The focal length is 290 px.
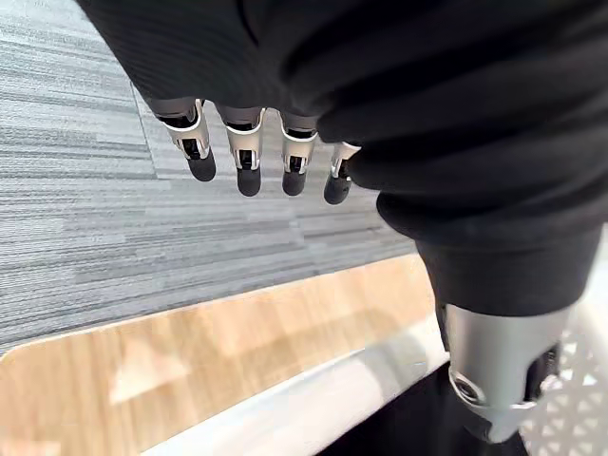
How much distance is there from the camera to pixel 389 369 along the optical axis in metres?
0.135

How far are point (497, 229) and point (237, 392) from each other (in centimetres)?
16.6

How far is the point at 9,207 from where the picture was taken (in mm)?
502

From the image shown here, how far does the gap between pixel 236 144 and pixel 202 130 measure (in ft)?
0.054

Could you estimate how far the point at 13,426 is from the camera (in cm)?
9.2

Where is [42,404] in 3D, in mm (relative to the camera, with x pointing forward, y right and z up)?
(98, -93, -58)

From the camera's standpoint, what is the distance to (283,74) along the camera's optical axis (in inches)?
2.21

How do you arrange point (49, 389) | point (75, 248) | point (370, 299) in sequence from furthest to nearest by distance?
1. point (75, 248)
2. point (370, 299)
3. point (49, 389)

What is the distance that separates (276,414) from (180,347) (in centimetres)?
6.4

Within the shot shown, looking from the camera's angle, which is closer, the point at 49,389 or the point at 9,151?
the point at 49,389

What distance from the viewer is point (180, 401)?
0.115 meters

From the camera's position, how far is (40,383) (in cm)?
10.1

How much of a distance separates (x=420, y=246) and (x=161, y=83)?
77mm

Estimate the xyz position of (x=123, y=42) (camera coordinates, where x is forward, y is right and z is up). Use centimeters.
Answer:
(6.0, -4.0, 4.1)

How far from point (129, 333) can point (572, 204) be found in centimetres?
14.6

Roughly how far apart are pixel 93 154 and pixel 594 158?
2.543ft

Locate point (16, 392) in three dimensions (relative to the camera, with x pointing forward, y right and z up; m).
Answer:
(0.097, -0.102, -0.054)

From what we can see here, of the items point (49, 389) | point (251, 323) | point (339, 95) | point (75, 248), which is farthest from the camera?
point (75, 248)

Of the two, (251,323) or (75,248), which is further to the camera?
(75,248)

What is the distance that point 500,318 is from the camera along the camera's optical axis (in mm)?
55

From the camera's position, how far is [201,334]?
131mm

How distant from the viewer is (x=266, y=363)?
0.504 feet

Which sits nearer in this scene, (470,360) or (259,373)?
(470,360)
